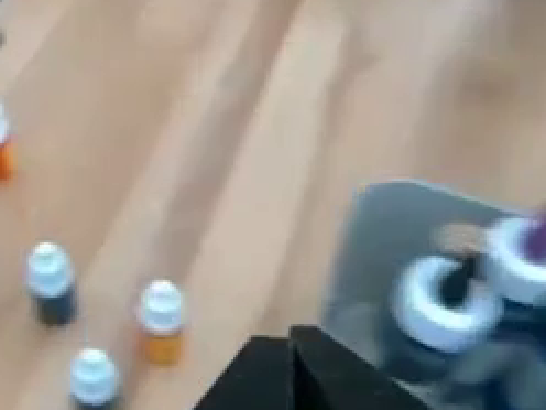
Question: Can you tell how far pixel (212, 212) is from the camera?
Answer: 0.368 meters.

Question: Of pixel (7, 389) and pixel (67, 9), which sits deeper in the scene?
Answer: Pixel (67, 9).

Question: Please compute the straight-line distance between pixel (276, 115) and pixel (67, 186).
Answer: 0.127 meters.

Question: what is distance between pixel (7, 389) and pixel (212, 212)
Answer: 0.132 meters.

Question: Please report the distance between the lens and pixel (276, 115).
Answer: 0.419 meters.

Question: Does pixel (67, 186) sit beyond the 0.2 meters mark from the camera? Return a boolean.
Answer: True

Question: camera to pixel (307, 45) distance pls
Answer: 0.464 meters.

